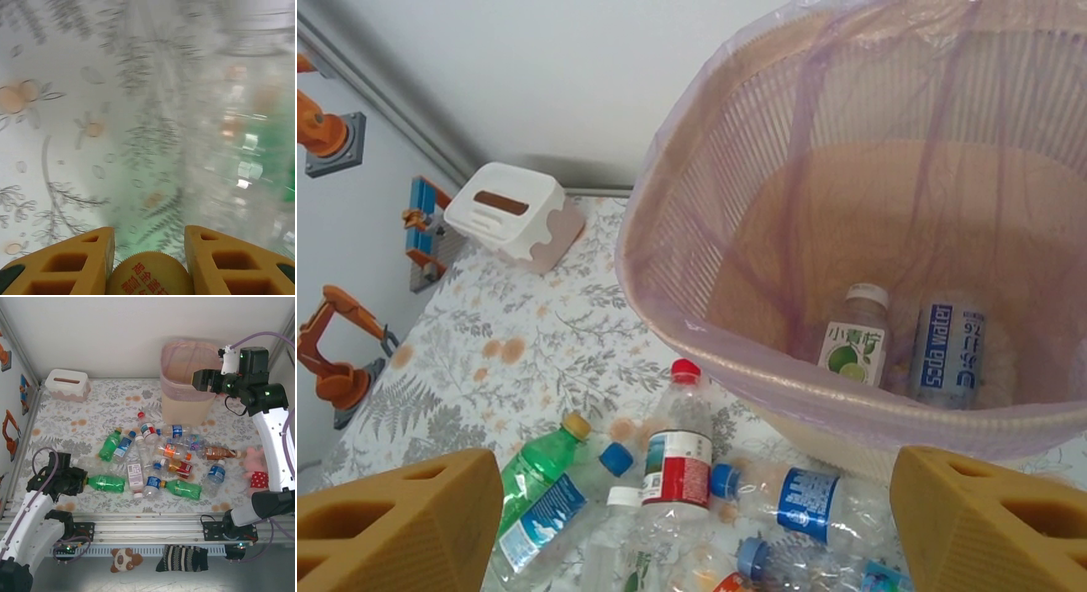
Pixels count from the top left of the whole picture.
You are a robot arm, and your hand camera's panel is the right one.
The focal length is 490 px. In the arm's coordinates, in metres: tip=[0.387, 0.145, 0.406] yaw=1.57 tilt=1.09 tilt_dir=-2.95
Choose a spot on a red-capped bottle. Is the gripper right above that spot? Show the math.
Red-capped bottle: pixel (680, 438)
Spot straight below the gripper: (859, 586)
Offset right in the picture ≈ -0.135 m
Offset up in the picture ≈ 0.122 m
Picture right, in the arm's axes = (cos(yaw), sin(yaw)) = (cos(1.57), sin(1.57)) = (0.001, 1.000)
Picture up, in the arm's axes = (-sin(yaw), cos(yaw)) = (-1.000, 0.001)
Move = offset right * picture right + offset up * picture up = -0.135 * (0.001, 1.000) + 0.122 * (-1.000, 0.001) = (-0.122, -0.135) m
Target = tip + move = (0.387, 0.145) + (-0.122, -0.135) = (0.265, 0.010) m
Distance to move = sqrt((-0.122)^2 + (-0.135)^2) = 0.182 m
Lined up (within 0.02 m)? 0.182 >= 0.02, so no
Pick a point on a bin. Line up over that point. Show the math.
Bin: pixel (692, 185)
Spot straight below the gripper: (859, 586)
Offset right in the picture ≈ -0.042 m
Offset up in the picture ≈ 0.208 m
Picture right, in the arm's axes = (cos(yaw), sin(yaw)) = (cos(1.57), sin(1.57)) = (0.001, 1.000)
Picture up, in the arm's axes = (-sin(yaw), cos(yaw)) = (-1.000, 0.001)
Move = offset right * picture right + offset up * picture up = -0.042 * (0.001, 1.000) + 0.208 * (-1.000, 0.001) = (-0.208, -0.042) m
Target = tip + move = (0.387, 0.145) + (-0.208, -0.042) = (0.179, 0.103) m
Distance to move = sqrt((-0.208)^2 + (-0.042)^2) = 0.212 m
Lined up to begin with (within 0.02 m)? 0.212 >= 0.02, so no
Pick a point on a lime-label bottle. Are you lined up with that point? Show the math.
Lime-label bottle: pixel (855, 340)
Spot straight below the gripper: (859, 586)
Offset right in the picture ≈ 0.037 m
Offset up in the picture ≈ 0.196 m
Picture right, in the arm's axes = (cos(yaw), sin(yaw)) = (cos(1.57), sin(1.57)) = (0.001, 1.000)
Picture up, in the arm's axes = (-sin(yaw), cos(yaw)) = (-1.000, 0.001)
Move = offset right * picture right + offset up * picture up = 0.037 * (0.001, 1.000) + 0.196 * (-1.000, 0.001) = (-0.196, 0.037) m
Target = tip + move = (0.387, 0.145) + (-0.196, 0.037) = (0.191, 0.182) m
Distance to move = sqrt((-0.196)^2 + 0.037^2) = 0.199 m
Lined up (within 0.02 m)? 0.199 >= 0.02, so no
